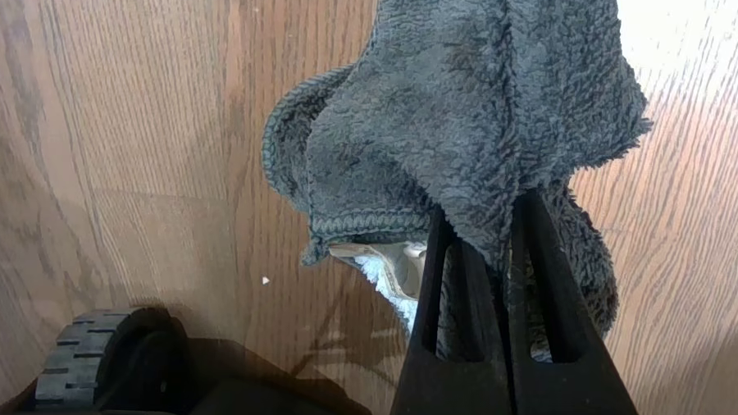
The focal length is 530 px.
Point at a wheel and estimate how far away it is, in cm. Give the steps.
Position in the image: (113, 358)
Edge pixels: (47, 358), (182, 358)
Size in pixels = 182 - 47 = 135 px
True size: about 12.1 cm
Depth = focal length * true size / size in pixels = 530 * 12.1 / 135 = 47.5 cm
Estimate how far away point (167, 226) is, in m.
0.506
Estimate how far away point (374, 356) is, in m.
0.552
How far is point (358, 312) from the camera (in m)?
0.532
